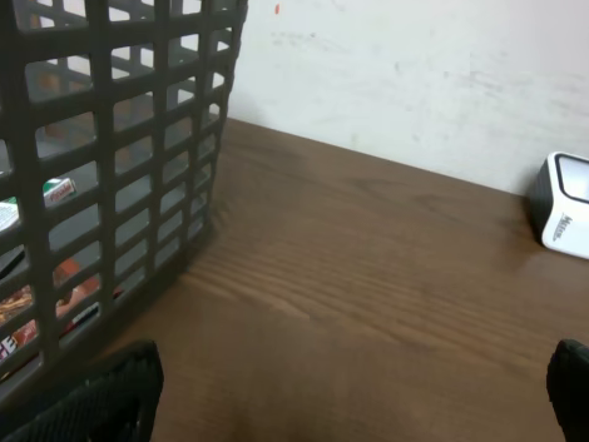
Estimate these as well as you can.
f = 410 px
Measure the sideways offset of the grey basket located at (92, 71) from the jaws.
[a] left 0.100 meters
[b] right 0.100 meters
a
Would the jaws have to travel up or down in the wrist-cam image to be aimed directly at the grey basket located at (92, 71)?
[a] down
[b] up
b
